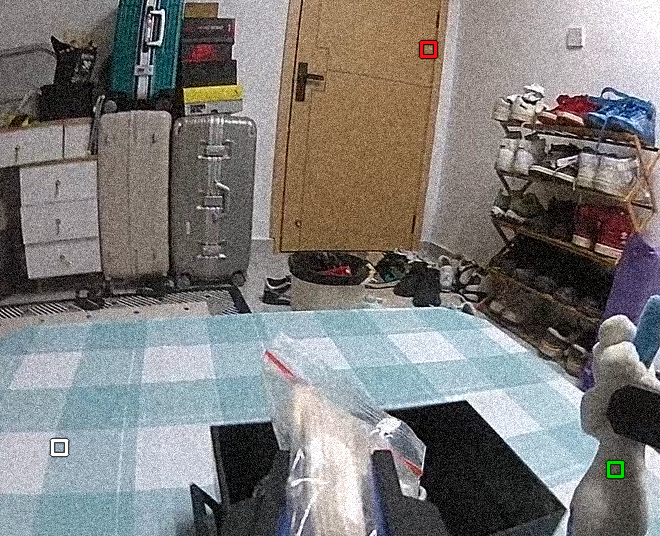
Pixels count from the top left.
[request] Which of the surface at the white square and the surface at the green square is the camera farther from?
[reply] The surface at the white square.
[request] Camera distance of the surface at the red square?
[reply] 2.44 metres.
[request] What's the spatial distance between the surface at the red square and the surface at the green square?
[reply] 2.74 metres.
